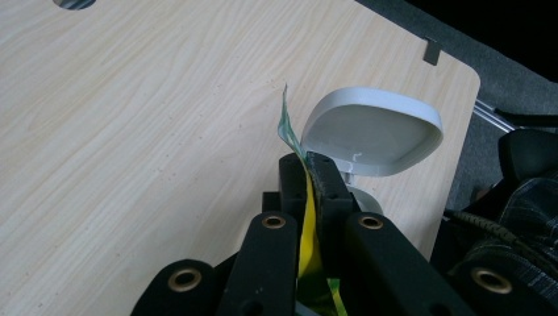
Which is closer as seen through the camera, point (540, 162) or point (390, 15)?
point (540, 162)

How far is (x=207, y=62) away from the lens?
1.137 feet

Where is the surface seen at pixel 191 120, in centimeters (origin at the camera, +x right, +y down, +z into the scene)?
(-9.7, -4.2, 31.5)

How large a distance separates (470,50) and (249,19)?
4.584ft

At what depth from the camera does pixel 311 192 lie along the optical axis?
8.9cm

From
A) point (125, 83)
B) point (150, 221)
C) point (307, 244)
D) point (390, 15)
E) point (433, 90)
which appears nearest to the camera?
point (307, 244)

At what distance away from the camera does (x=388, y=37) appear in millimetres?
419

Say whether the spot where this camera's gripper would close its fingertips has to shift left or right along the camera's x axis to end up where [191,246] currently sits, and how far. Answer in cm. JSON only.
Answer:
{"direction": "left", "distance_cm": 9.2}

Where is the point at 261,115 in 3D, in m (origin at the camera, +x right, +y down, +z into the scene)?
(-0.021, -0.050, 0.333)

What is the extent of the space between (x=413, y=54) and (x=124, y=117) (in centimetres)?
39.4

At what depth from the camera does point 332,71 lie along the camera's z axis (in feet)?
1.23

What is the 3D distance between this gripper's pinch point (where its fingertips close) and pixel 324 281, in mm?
43

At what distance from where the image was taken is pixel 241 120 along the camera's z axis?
12.82 inches

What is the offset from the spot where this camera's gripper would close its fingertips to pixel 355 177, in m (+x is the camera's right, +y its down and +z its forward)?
(0.079, 0.014, 0.215)

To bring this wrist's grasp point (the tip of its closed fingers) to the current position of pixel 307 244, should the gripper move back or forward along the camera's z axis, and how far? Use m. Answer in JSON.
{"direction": "back", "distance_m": 0.032}

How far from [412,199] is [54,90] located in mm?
410

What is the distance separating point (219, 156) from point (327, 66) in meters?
0.19

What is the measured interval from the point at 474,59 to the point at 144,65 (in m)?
1.52

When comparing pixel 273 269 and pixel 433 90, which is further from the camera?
pixel 433 90

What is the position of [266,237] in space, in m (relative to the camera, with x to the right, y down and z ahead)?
(-0.003, 0.018, 0.066)

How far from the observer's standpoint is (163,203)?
277mm

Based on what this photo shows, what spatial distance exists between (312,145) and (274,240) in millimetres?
135

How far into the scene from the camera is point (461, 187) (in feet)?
3.57

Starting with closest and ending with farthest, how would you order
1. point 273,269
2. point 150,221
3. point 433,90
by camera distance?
1. point 273,269
2. point 150,221
3. point 433,90

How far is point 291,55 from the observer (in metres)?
0.37

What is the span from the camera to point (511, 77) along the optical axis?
1336 mm

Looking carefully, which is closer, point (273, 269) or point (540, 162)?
point (273, 269)
